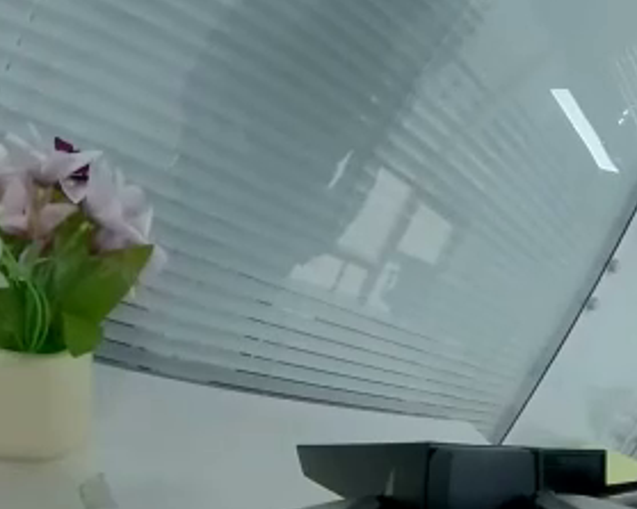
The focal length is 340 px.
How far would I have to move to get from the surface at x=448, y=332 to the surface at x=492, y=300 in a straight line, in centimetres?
9.3 cm
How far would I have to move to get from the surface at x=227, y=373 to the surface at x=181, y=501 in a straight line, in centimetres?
17.8 cm
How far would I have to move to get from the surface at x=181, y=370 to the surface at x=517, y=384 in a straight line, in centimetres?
60.0 cm
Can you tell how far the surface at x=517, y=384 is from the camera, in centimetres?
58.3 cm
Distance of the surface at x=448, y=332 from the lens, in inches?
19.8 in
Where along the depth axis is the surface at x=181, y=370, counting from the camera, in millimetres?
403 mm
